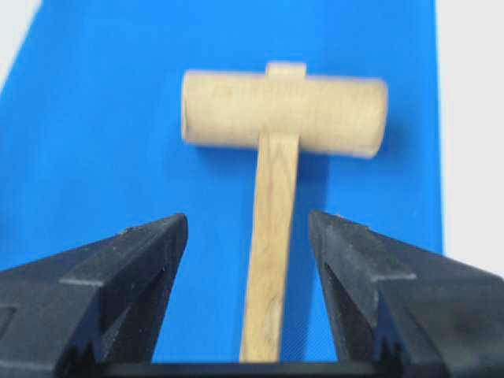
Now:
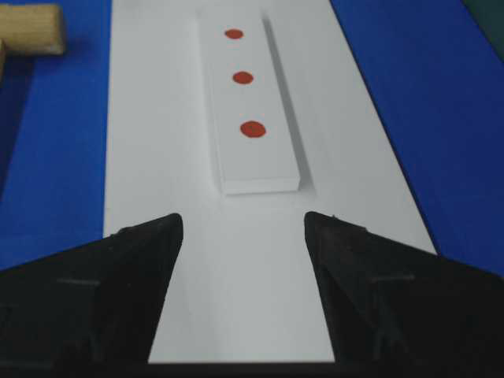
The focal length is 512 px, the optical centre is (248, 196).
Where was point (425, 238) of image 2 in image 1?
out of view
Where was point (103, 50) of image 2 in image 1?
[433, 153]
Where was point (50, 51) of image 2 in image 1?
[360, 153]
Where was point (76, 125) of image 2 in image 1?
hidden
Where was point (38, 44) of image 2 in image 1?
[347, 146]
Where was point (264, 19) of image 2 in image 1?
out of view
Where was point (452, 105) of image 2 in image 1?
out of view
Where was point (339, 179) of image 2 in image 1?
out of view
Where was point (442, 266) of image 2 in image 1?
on the gripper
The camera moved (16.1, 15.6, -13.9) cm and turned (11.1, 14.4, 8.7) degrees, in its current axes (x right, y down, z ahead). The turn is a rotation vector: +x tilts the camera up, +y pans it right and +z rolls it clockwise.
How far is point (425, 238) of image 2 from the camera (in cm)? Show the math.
In image 1: out of view, so can't triangulate
Estimated depth ≈ 35.2 cm
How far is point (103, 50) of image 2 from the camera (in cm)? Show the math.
In image 1: (433, 153)
Lens distortion: small
Without the rotation = (433, 153) rotated by (-11.1, -14.4, -8.7) degrees = (296, 236)
Disparity in x = 296 - 103 = 193 px
Pixels from centre = 296 - 248 = 48 px
Depth = (focal length * move right - pixels from centre * move ahead) / disparity = (512 * 16.1 - 48 * (-13.9)) / 193 = (8243.2 - (-667.2)) / 193 = 8910.4 / 193 = 46.2 cm
